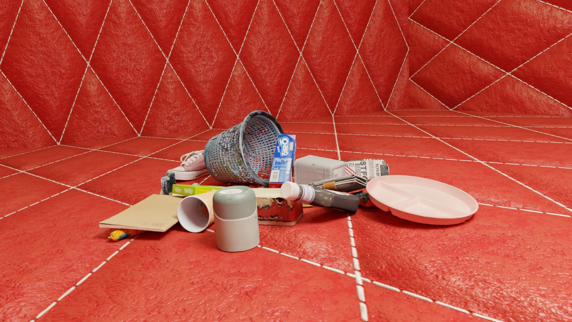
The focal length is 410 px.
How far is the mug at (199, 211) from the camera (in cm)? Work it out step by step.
Opposite edges: (196, 194), (196, 232)
Actual span ~ 8.5 cm
Span in pixels = 232 - 194 = 38 px
Depth = focal length * actual span / span in pixels = 410 * 8.5 / 38 = 91.7 cm
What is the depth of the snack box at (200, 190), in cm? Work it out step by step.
Opposite edges: (172, 186), (222, 188)
Actual span ~ 13.0 cm
Span in pixels = sqrt((222 - 172)**2 + (188 - 186)**2) = 50 px
Depth = focal length * actual span / span in pixels = 410 * 13.0 / 50 = 106.6 cm
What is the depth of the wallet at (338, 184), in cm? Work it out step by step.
Opposite edges: (310, 184), (366, 178)
Actual span ~ 13.4 cm
Span in pixels = sqrt((366 - 310)**2 + (184 - 178)**2) = 56 px
Depth = focal length * actual span / span in pixels = 410 * 13.4 / 56 = 98.1 cm
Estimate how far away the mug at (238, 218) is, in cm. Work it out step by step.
Opposite edges: (232, 185), (238, 252)
Actual span ~ 12.7 cm
Span in pixels = sqrt((238 - 232)**2 + (252 - 185)**2) = 67 px
Depth = focal length * actual span / span in pixels = 410 * 12.7 / 67 = 77.7 cm
